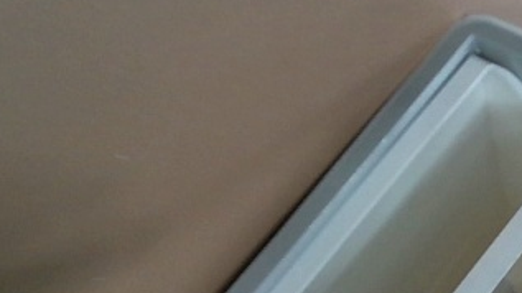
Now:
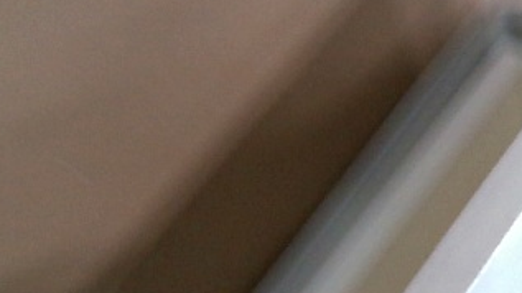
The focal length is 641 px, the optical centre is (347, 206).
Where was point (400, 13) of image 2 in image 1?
[383, 35]
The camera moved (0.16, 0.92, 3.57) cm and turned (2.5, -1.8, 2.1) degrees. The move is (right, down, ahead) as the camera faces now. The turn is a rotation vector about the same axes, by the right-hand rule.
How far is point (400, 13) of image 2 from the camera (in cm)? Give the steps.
Match in image 1: (383, 35)
Lens distortion: small
With the camera's turn undone = (383, 35) rotated by (-2.5, 1.8, -2.1) degrees = (397, 63)
Parallax in y = 63 − 13 = 50 px
Pixels from centre = 63 − 206 = -143 px
Depth = (focal length × move down − pixels from centre × move ahead) / parallax = (641 × 0.92 − (-143) × 3.57) / 50 = (589.72 − (-510.51)) / 50 = 1100.23 / 50 = 22.0 cm
